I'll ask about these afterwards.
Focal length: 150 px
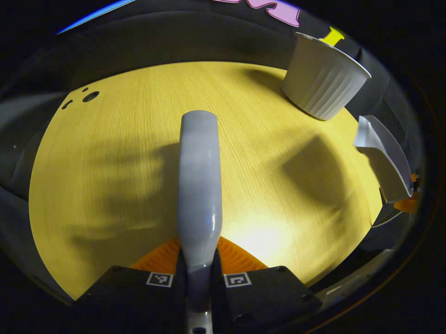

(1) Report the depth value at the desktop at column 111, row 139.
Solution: 17.8 centimetres.
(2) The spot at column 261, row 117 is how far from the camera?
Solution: 25.3 centimetres.
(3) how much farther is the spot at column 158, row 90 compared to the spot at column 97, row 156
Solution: 8.2 centimetres.
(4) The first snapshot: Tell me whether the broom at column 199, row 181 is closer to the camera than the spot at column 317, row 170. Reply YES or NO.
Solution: YES.
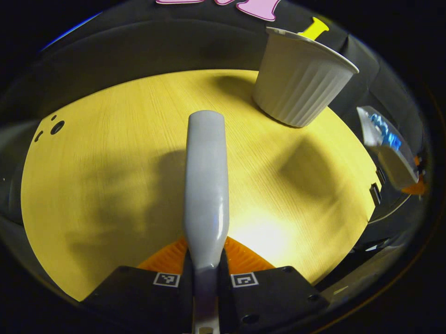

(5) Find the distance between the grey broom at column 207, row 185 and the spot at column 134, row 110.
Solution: 22.1 centimetres.
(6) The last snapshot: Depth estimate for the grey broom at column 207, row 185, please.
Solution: 10.9 centimetres.
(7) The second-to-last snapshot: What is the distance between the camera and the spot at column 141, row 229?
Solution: 13.8 centimetres.
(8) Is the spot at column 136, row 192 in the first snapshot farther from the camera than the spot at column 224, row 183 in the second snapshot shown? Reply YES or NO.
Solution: YES.
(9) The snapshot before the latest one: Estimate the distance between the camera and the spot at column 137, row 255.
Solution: 12.2 centimetres.
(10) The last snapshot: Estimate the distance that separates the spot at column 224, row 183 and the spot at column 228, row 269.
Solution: 7.5 centimetres.
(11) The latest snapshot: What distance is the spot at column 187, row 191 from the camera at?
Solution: 10.9 centimetres.
